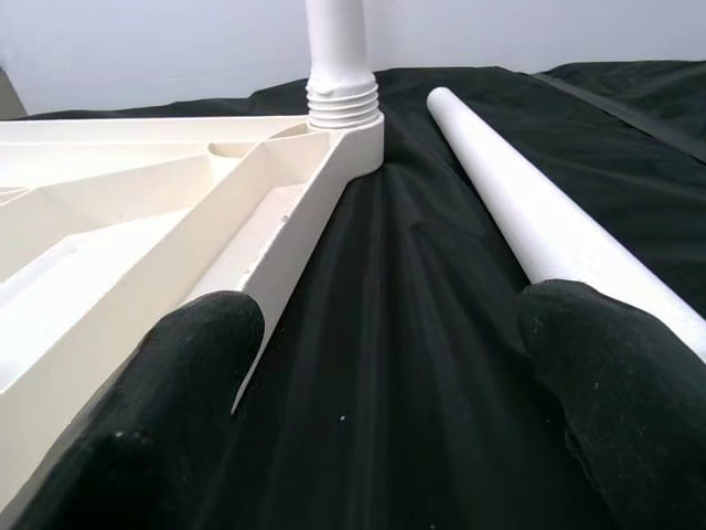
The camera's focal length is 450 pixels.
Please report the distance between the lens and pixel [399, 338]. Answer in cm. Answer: 16.7 centimeters
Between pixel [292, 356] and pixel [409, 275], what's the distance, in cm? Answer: 6.5 centimeters
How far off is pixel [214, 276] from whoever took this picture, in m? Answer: 0.199 meters
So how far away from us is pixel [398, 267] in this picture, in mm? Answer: 205 millimeters
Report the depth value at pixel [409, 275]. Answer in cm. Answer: 19.7 centimeters
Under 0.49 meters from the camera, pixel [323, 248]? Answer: Yes
